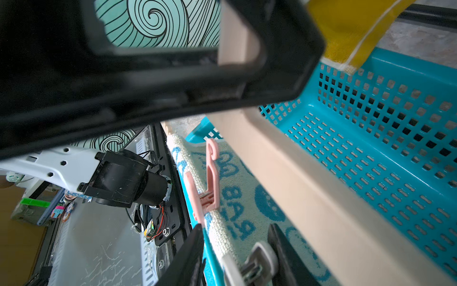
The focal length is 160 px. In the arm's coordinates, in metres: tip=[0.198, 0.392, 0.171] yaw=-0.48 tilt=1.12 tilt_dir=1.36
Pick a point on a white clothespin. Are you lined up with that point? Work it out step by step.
White clothespin: at (257, 263)
Spot straight below the gripper: (291, 246)
Offset right in the picture ≈ 0.018 m (measured parallel to the ground, though from here the point appears left of the landing spot)
Offset up in the picture ≈ -0.013 m
Picture right, in the arm's axes = (cos(yaw), sin(yaw)) = (cos(-0.48), sin(-0.48)) = (0.887, -0.462)
Picture up, in the arm's axes = (-sin(yaw), cos(yaw)) = (0.462, 0.887)
Move = offset right × picture right + offset up × picture up = 0.018 × (0.887, -0.462) + (-0.013) × (0.462, 0.887) = (0.010, -0.020) m
Target = tip + move = (0.198, 0.392) + (0.010, -0.020) = (0.208, 0.372) m
Distance to move = √(0.010² + (-0.020)²) = 0.022 m
Lined up (within 0.02 m)? 0.022 ≥ 0.02, so no
